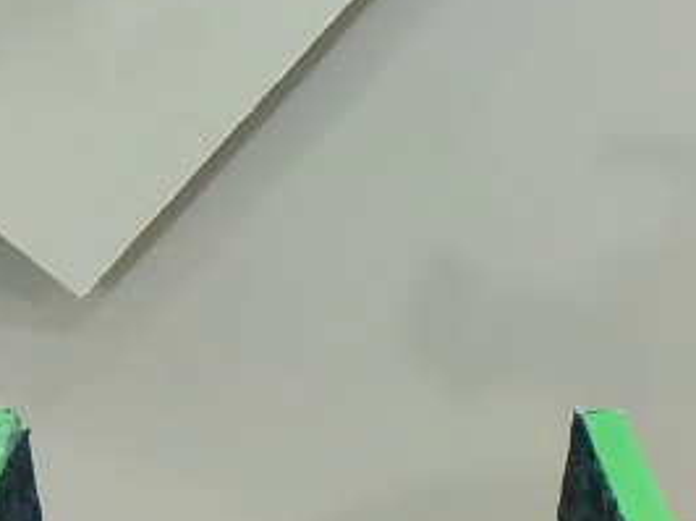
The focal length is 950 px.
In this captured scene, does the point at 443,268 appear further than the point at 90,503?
Yes

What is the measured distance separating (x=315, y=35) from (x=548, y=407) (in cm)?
20.0

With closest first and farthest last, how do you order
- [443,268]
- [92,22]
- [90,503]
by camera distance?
[92,22]
[90,503]
[443,268]

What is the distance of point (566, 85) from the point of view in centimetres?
44.1

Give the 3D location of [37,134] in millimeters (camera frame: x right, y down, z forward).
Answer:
(-116, -46, 339)

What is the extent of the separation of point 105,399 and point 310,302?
9.9 cm

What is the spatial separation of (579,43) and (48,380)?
293 mm

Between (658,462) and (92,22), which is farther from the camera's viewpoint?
(658,462)

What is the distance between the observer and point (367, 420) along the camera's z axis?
418 mm

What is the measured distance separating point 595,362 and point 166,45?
0.243m

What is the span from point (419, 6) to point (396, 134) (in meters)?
0.063

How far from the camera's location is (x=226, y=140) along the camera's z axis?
41.4 cm

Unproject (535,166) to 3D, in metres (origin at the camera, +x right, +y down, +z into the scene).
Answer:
(0.088, -0.044, 0.436)

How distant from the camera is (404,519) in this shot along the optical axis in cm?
42.0

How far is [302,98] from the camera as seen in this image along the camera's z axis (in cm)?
41.9

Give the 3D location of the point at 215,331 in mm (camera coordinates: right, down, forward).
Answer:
(-57, 31, 409)

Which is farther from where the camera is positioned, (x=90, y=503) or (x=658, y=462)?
(x=658, y=462)

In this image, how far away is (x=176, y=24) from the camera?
0.356m

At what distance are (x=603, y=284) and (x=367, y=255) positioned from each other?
11.5 cm

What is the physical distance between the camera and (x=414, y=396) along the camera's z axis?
0.422m

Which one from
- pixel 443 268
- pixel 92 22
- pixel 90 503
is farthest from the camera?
pixel 443 268

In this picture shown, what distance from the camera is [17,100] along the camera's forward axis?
0.329m

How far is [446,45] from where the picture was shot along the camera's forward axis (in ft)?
1.416
